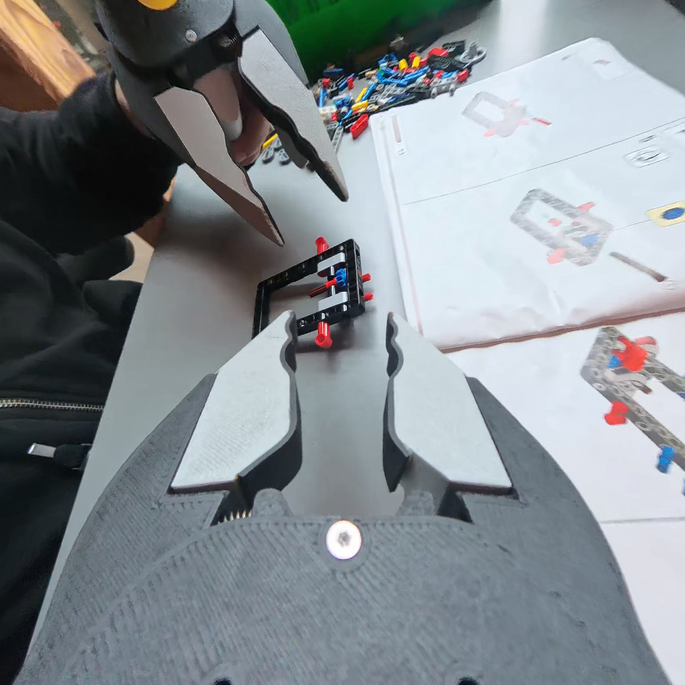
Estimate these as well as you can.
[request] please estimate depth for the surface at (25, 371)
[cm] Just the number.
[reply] 22.4
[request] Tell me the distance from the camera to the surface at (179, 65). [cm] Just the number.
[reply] 16.3
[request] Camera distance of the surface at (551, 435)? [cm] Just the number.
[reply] 13.2
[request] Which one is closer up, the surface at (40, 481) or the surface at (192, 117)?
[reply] surface at (192, 117)
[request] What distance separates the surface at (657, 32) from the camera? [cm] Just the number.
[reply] 22.4
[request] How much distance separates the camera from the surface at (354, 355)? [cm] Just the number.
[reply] 18.5
